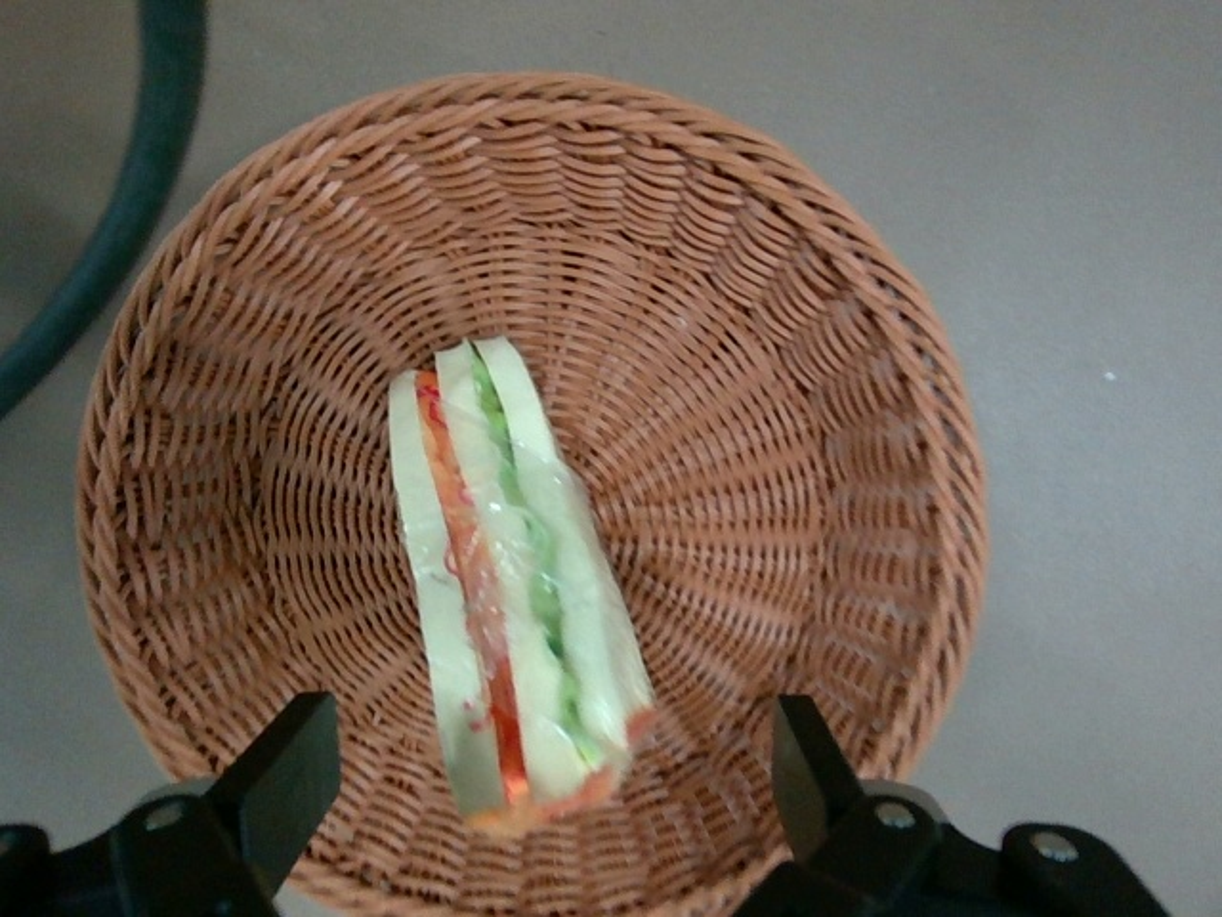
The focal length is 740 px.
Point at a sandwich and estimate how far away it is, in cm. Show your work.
Pixel: (512, 583)
Edges: (417, 600), (607, 564)
Size in pixels = sqrt((607 - 417)^2 + (600 - 564)^2) = 193 px
Physical size: about 5.4 cm
Distance = focal length * physical size / size in pixels = 740 * 5.4 / 193 = 20.7 cm
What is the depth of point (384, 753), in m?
0.288
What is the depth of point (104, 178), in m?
0.276
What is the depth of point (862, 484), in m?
0.258
